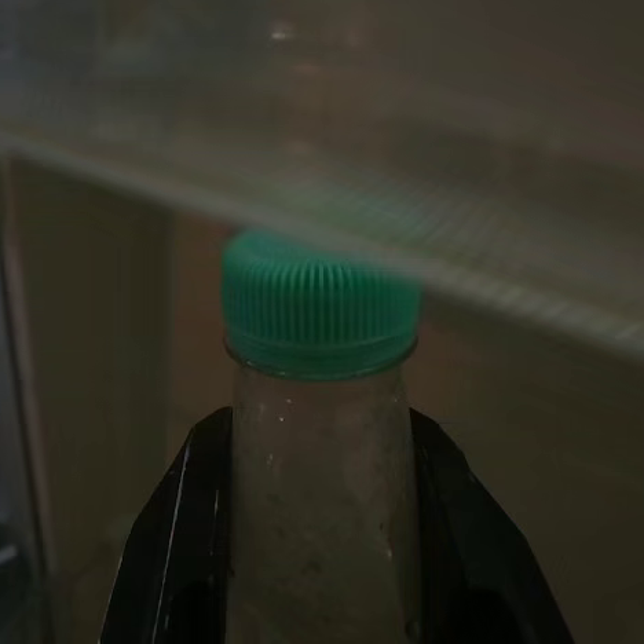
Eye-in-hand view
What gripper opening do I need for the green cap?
1.7cm
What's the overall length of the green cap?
2.7cm
